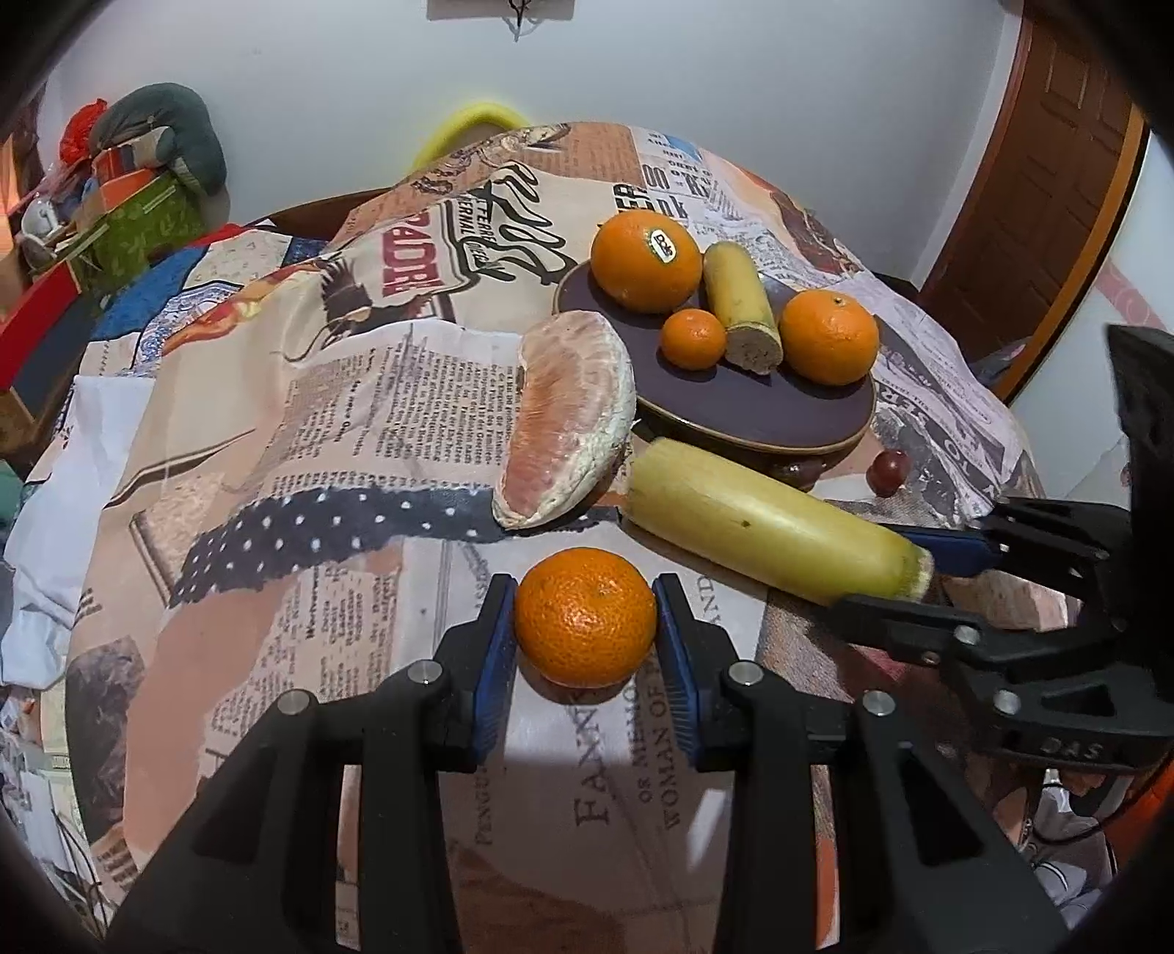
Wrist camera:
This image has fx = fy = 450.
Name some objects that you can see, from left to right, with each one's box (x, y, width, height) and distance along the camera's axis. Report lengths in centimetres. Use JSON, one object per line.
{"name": "peeled pomelo segment", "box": [492, 310, 143, 219], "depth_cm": 16.2}
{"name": "dark purple plate", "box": [555, 263, 320, 191], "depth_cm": 21.6}
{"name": "red grape", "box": [770, 458, 54, 34], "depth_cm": 18.6}
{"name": "red grape", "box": [866, 450, 45, 48], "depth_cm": 18.4}

